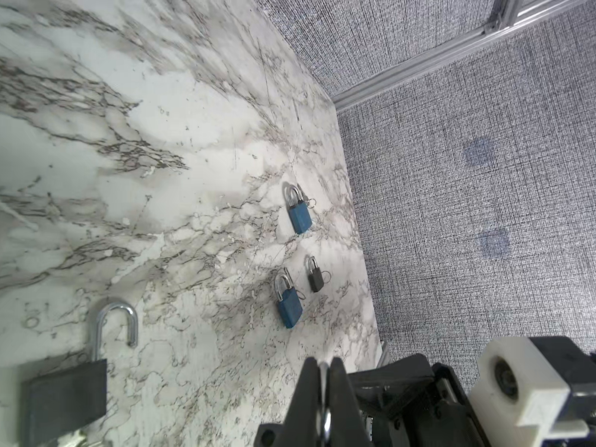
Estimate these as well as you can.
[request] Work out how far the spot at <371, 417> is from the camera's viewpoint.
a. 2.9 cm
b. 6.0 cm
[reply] b
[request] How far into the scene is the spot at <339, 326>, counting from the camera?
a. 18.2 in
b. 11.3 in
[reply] a
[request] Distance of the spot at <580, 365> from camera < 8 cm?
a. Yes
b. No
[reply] b
